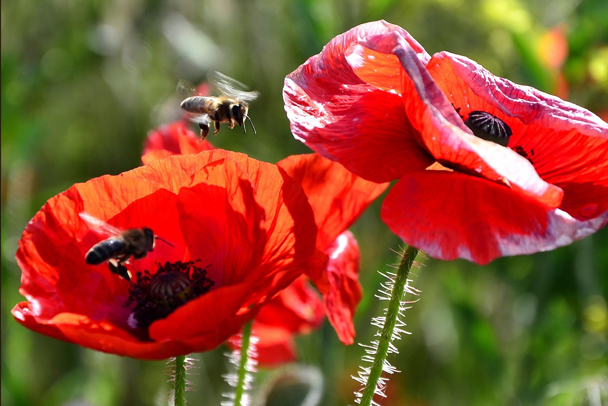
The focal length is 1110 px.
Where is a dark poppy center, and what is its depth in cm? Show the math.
Location: (166, 290)
Edges: (133, 308), (206, 269)
Size in pixels = √((206 − 133)² + (308 − 269)²) = 83 px
Real size ≈ 1.7 cm
Distance = focal length × real size / size in pixels = 1110 × 1.7 / 83 = 22.7 cm
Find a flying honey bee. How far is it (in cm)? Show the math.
Location: (119, 245)
Edges: (93, 245), (172, 245)
Size in pixels = 172 − 93 = 79 px
Real size ≈ 1.5 cm
Distance = focal length × real size / size in pixels = 1110 × 1.5 / 79 = 21.1 cm
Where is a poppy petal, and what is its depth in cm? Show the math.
Location: (476, 218)
Edges: (381, 207), (598, 229)
Size in pixels = √((598 − 381)² + (229 − 207)²) = 218 px
Real size ≈ 3.8 cm
Distance = focal length × real size / size in pixels = 1110 × 3.8 / 218 = 19.3 cm
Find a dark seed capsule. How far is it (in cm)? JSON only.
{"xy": [489, 127], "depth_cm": 21.7}
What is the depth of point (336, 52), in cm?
21.2
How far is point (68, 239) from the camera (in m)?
0.21
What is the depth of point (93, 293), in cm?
21.8
